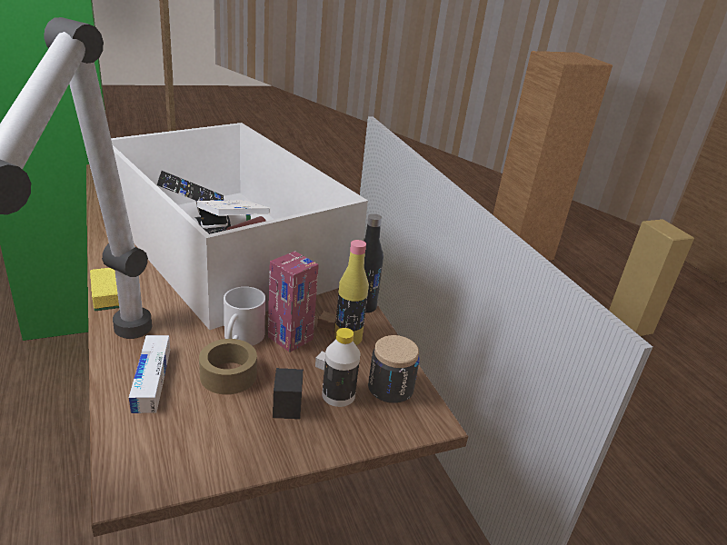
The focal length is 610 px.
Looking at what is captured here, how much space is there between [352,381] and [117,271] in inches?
19.55

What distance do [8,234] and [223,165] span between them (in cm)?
86.7

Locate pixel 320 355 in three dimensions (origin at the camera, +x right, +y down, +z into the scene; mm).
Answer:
(-86, 165, 1204)

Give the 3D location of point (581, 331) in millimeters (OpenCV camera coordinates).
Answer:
(465, 125, 1294)

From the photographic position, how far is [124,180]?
4.874 feet

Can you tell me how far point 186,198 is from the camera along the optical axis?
1768 millimetres

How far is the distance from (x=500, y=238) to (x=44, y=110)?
108.2 centimetres

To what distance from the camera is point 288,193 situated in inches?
64.75

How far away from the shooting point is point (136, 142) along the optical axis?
1.598 metres

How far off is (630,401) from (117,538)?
185.6cm

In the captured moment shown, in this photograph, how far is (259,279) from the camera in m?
1.298

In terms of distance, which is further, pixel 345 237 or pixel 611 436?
pixel 345 237

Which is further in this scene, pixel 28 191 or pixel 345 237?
pixel 345 237

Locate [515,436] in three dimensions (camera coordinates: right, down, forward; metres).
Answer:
(0.394, 0.425, 1.566)

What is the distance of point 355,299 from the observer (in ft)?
3.993

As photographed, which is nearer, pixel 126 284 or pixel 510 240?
pixel 126 284

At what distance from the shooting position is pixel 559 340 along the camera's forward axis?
136.4cm

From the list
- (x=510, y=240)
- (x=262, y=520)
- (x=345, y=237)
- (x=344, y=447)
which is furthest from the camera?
(x=262, y=520)

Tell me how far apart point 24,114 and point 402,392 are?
748 mm

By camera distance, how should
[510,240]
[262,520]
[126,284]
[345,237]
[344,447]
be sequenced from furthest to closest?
[262,520] → [510,240] → [345,237] → [126,284] → [344,447]

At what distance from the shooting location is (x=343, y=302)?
1.229 metres

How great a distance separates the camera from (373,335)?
1.319m

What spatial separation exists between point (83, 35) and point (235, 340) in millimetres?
584
